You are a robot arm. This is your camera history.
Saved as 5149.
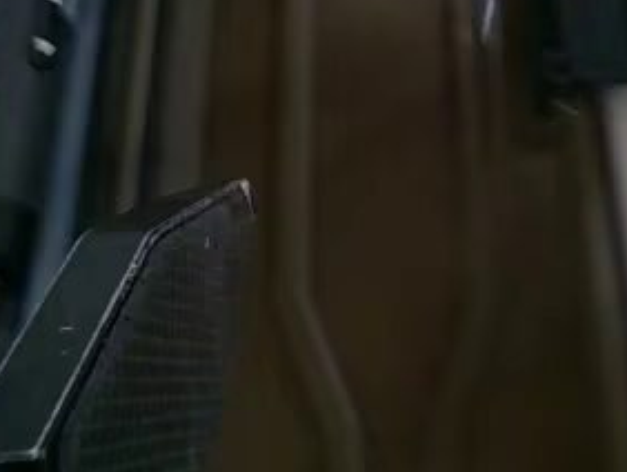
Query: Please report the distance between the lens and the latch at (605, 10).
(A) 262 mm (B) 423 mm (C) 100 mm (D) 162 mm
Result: (D) 162 mm
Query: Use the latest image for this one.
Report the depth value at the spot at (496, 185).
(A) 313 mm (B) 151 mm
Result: (B) 151 mm
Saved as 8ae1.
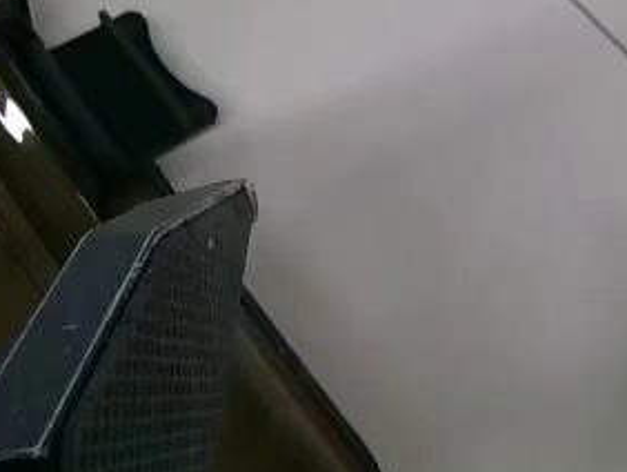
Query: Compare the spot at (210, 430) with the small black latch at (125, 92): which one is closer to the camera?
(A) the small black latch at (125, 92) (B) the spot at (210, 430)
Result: (B) the spot at (210, 430)
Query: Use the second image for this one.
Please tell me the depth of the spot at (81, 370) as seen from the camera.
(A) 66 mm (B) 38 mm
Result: (A) 66 mm
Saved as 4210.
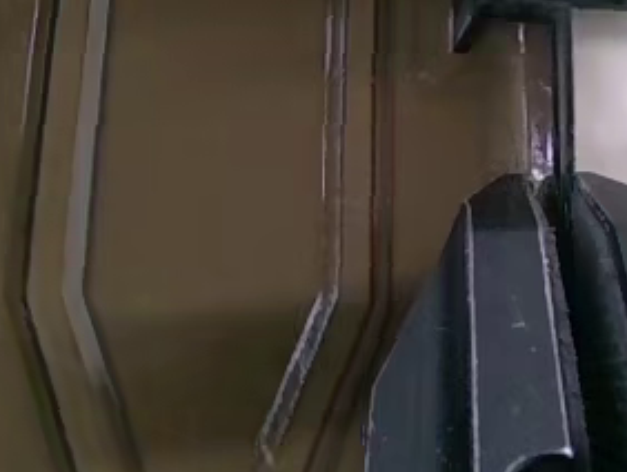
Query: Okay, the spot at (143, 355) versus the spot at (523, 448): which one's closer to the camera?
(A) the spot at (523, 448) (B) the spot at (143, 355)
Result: (A) the spot at (523, 448)
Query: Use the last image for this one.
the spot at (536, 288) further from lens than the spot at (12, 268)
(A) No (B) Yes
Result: (A) No
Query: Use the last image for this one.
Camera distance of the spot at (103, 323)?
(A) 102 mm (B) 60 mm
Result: (A) 102 mm
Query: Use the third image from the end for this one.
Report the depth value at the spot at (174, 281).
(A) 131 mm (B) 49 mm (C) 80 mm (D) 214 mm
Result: (C) 80 mm
